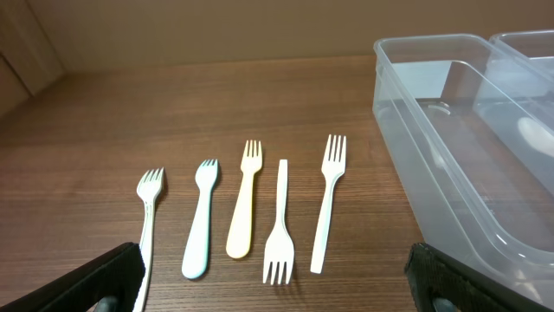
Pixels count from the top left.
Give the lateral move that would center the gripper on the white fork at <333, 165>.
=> 6.8 centimetres to the right
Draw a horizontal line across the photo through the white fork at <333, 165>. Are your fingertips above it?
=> No
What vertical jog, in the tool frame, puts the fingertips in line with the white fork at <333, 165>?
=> 8.6 centimetres down
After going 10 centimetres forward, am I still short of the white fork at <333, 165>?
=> Yes
